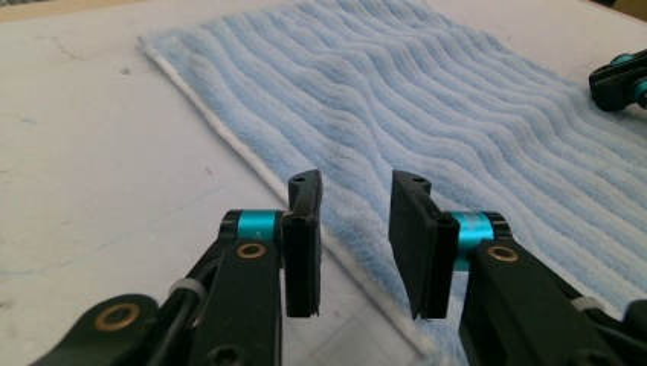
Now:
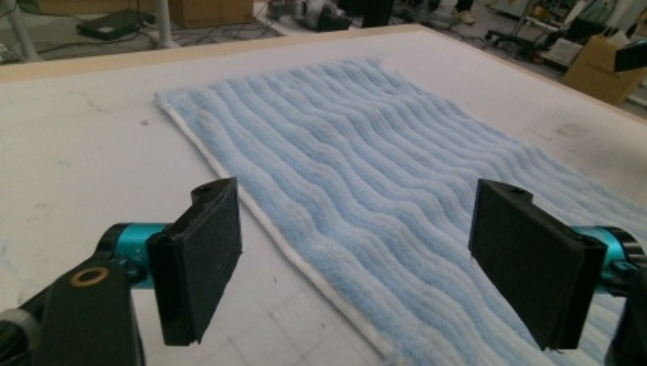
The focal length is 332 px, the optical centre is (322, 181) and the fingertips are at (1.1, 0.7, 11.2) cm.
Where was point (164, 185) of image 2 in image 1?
[150, 145]
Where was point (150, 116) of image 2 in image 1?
[132, 64]
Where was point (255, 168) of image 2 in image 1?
[260, 122]
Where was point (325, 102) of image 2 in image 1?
[339, 41]
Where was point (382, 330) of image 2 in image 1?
[422, 324]
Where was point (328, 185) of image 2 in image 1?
[348, 136]
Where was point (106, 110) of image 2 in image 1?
[80, 58]
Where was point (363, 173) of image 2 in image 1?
[385, 122]
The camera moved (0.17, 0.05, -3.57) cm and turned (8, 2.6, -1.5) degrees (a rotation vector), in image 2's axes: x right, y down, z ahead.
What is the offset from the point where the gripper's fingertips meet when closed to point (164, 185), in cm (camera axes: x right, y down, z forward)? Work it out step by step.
In image 1: (150, 145)
Lens distortion: small
With the camera's turn undone = (150, 145) rotated by (-8, -2.6, 1.5) degrees = (132, 186)
Disparity in x = 132 - 164 = -32 px
Pixels from centre = 132 - 322 = -190 px
Depth = (focal length * move right - pixels from centre * move ahead) / disparity = (332 * 0.17 - (-190) * (-3.57)) / (-32) = (56.44 - 678.3) / (-32) = -621.86 / (-32) = 19.4 cm
Right of the camera = (x - centre x) * depth / focal length = (164 - 322) * 19.4 / 332 = -9.2 cm
Down from the camera = (y - centre y) * depth / focal length = (185 - 181) * 19.4 / 332 = 0.2 cm
Offset = (right, down, depth) - fingertips = (-9.2, 0.2, 19.4) - (1.1, 0.7, 11.2) = (-10.3, -0.5, 8.2) cm
Between the fingers? no
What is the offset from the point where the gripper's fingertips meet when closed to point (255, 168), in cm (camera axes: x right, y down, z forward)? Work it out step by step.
In image 1: (260, 122)
Lens distortion: small, but the shift is too small to rely on once the turn is undone
Estimated depth ≈ 22.1 cm
Right of the camera = (x - centre x) * depth / focal length = (255 - 322) * 22.1 / 332 = -4.5 cm
Down from the camera = (y - centre y) * depth / focal length = (168 - 181) * 22.1 / 332 = -0.9 cm
Offset = (right, down, depth) - fingertips = (-4.5, -0.9, 22.1) - (1.1, 0.7, 11.2) = (-5.6, -1.6, 10.9) cm
Between the fingers? no
